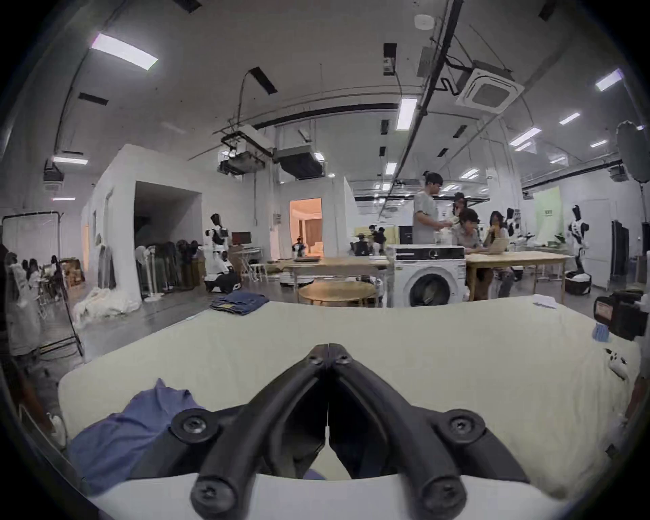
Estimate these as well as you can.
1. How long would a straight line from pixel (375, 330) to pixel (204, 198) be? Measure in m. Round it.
5.2 metres
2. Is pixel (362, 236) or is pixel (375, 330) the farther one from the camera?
pixel (362, 236)
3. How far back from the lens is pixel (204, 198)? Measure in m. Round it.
4.2 metres
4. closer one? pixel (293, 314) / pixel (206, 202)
pixel (293, 314)
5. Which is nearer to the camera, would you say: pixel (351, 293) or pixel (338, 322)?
pixel (338, 322)
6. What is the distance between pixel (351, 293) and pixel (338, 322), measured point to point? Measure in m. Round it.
0.9 metres
